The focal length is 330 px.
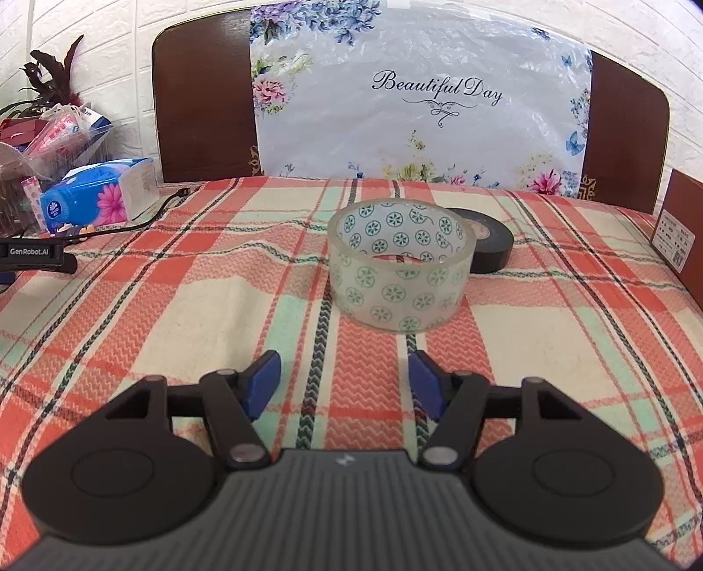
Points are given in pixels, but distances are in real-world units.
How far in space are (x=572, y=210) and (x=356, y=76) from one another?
1.048ft

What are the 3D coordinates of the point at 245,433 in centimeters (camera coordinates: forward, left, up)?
(6.6, 2.2, -3.4)

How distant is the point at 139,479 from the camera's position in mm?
46

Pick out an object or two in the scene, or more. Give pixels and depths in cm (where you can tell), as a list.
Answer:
- black tape roll (486, 240): 22.9 cm
- cable (145, 222)
- floral plastic sheet (418, 110): 36.5 cm
- clear tape roll (401, 264)

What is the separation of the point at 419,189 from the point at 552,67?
27.6 cm

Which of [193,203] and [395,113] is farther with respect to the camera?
[395,113]

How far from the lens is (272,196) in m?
0.346

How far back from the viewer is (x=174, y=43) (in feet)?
1.070

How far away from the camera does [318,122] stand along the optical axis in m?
0.384

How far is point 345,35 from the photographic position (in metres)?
0.318

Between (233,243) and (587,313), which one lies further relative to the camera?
(233,243)

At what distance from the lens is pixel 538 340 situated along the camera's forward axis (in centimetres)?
16.7

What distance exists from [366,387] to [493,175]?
37.7cm

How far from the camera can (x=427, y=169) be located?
0.409 meters

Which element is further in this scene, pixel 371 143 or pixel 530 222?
pixel 371 143

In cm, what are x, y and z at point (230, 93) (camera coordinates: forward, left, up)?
(36.6, 14.9, 25.2)

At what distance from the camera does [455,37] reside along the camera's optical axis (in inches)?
12.07
